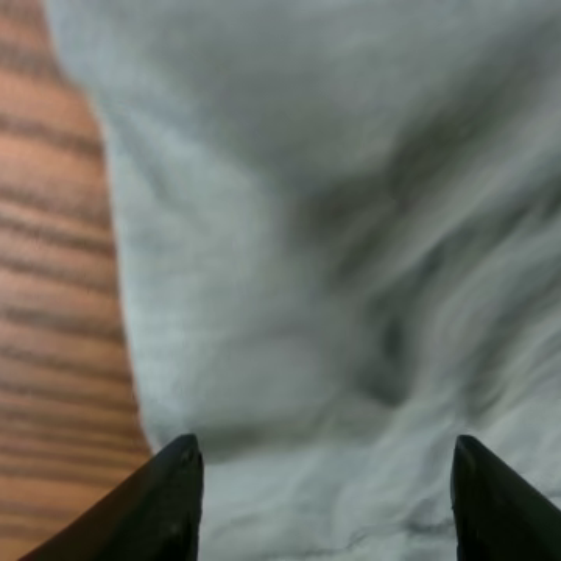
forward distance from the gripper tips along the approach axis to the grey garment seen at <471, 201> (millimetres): 10
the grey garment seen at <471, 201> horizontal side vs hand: right
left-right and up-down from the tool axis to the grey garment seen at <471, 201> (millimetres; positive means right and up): (24, 47)
